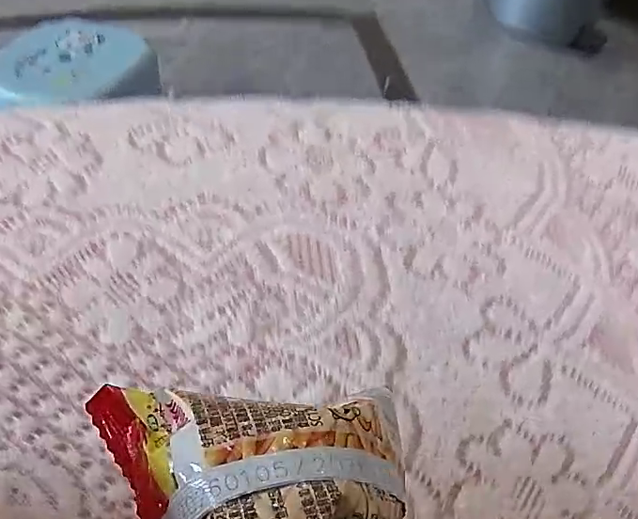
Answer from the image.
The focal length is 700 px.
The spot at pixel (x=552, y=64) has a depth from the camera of 55.3 in.
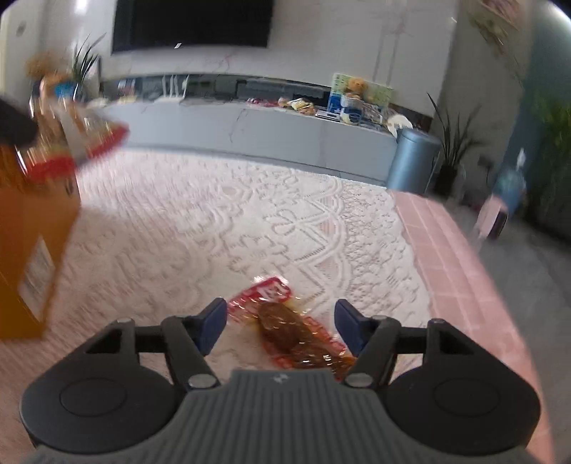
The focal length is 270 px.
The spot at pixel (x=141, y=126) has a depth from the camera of 60.4 in.
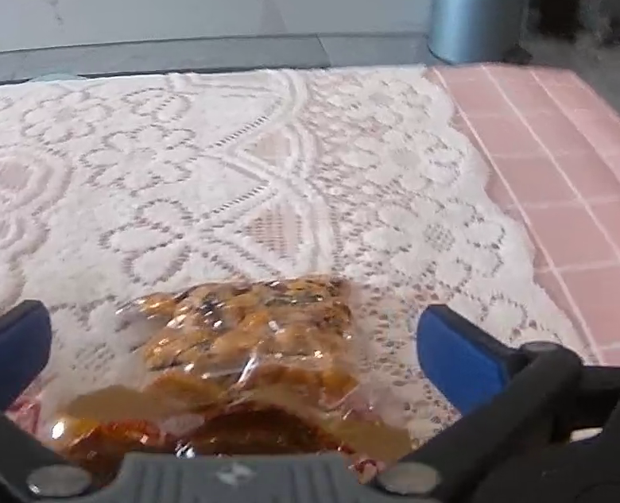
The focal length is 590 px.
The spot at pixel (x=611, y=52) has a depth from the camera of 61.9 in.
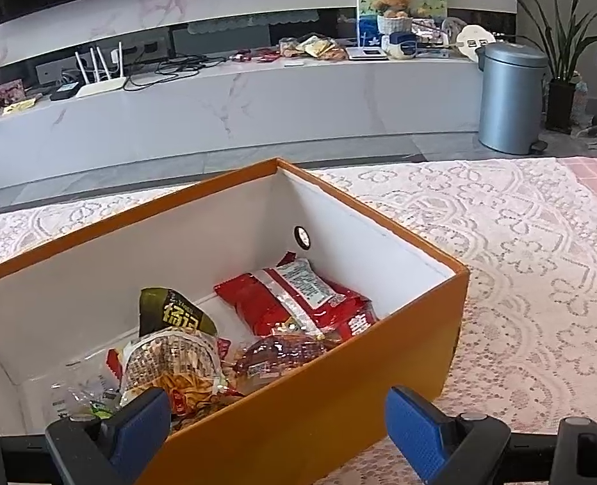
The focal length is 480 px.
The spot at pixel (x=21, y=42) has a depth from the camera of 66.7 in.
